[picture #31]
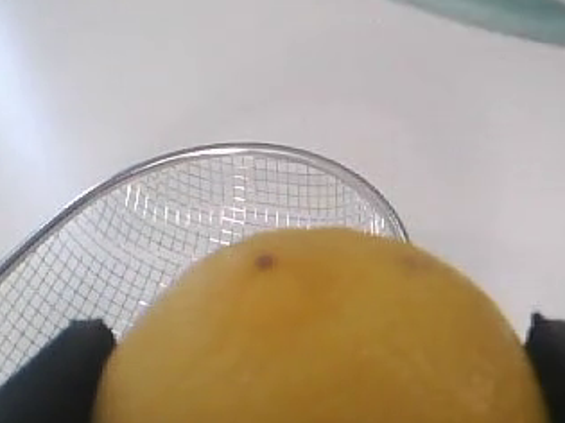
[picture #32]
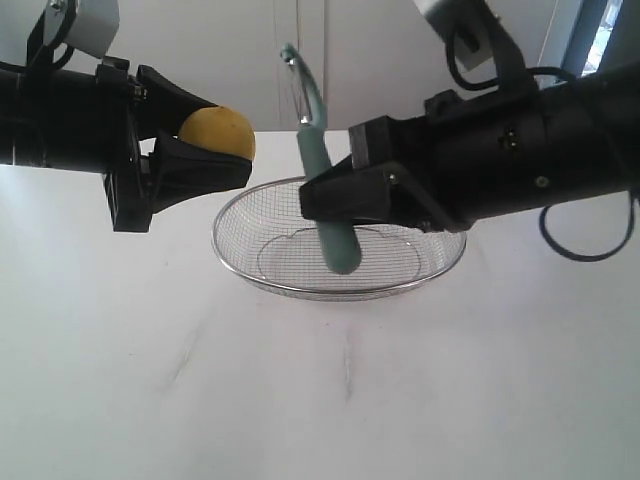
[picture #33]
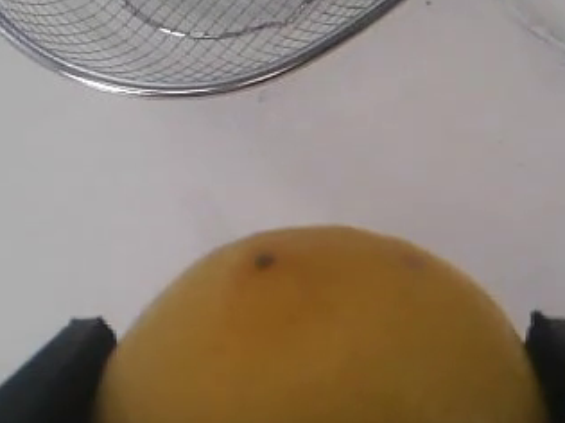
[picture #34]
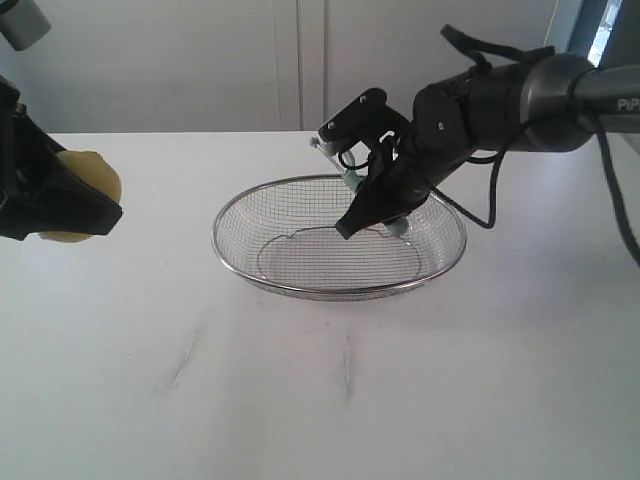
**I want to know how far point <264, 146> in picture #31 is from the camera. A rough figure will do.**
That's 447 millimetres.

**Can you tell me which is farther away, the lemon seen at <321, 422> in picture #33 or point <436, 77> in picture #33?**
I'd go with point <436, 77> in picture #33.

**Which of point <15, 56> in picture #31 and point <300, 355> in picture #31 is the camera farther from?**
It would be point <15, 56> in picture #31.

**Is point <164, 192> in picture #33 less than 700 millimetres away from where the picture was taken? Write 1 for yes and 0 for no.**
1

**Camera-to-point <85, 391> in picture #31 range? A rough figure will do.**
Roughly 101 millimetres from the viewpoint.

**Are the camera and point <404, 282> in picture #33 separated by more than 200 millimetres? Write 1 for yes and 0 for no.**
0

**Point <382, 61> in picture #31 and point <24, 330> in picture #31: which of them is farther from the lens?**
point <382, 61> in picture #31

